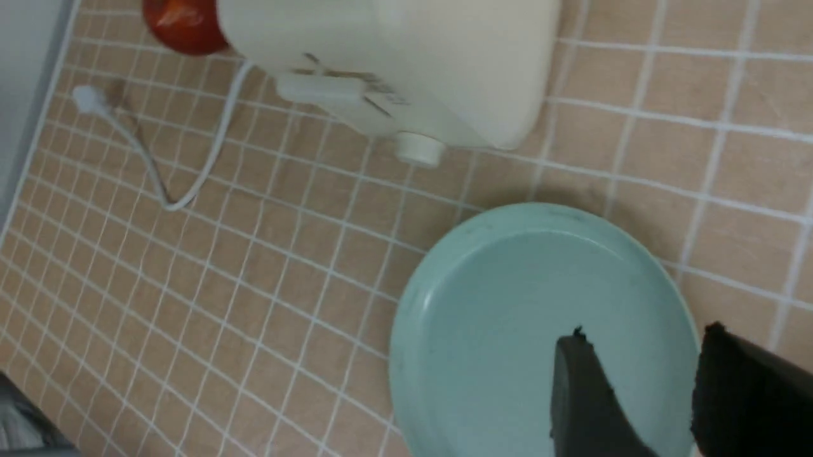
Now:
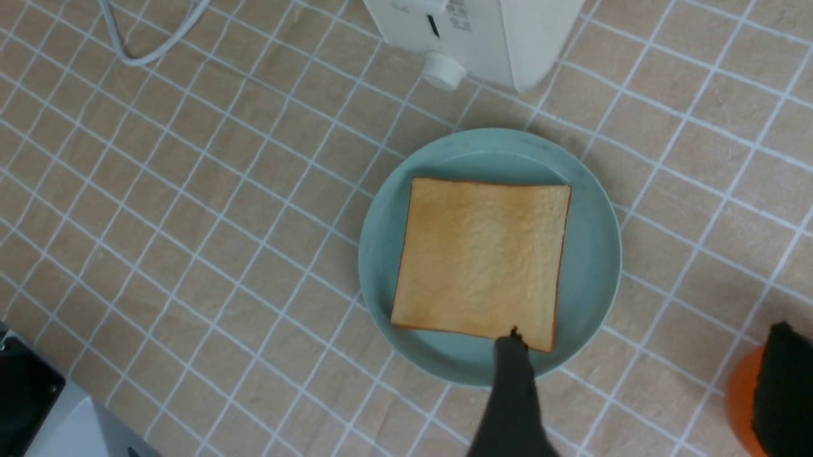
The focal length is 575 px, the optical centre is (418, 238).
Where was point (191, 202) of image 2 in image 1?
[233, 333]
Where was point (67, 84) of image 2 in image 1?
[130, 238]
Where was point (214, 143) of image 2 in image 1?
[246, 270]
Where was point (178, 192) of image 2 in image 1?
[221, 324]
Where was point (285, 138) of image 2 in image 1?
[303, 250]
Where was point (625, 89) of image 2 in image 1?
[638, 111]
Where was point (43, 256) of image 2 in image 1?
[124, 404]
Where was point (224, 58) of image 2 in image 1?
[244, 184]
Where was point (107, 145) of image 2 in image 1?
[162, 289]
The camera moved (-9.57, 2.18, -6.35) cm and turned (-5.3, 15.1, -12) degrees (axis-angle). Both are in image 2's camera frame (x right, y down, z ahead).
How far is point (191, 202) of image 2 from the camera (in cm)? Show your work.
Same point in image 1: (233, 333)
Lens distortion: small
Without the rotation = (233, 333) rotated by (5.3, -15.1, 12) degrees = (36, 226)
Shift in x = 36 − 191 = -155 px
Pixels from centre = 36 − 418 = -382 px
Depth = (focal length × move right − pixels from centre × move ahead) / shift = (575 × (-9.57) − (-382) × (-6.35)) / (-155) = (-5502.75 − 2425.7) / (-155) = -7928.45 / (-155) = 51.2 cm
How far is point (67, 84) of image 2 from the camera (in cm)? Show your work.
Same point in image 1: (130, 238)
Lens distortion: small
Without the rotation = (130, 238) rotated by (5.3, -15.1, 12) degrees = (-83, 89)
Shift in x = -83 − 67 = -150 px
Pixels from centre = -83 − 418 = -501 px
Depth = (focal length × move right − pixels from centre × move ahead) / shift = (575 × (-9.57) − (-501) × (-6.35)) / (-150) = (-5502.75 − 3181.35) / (-150) = -8684.1 / (-150) = 57.9 cm
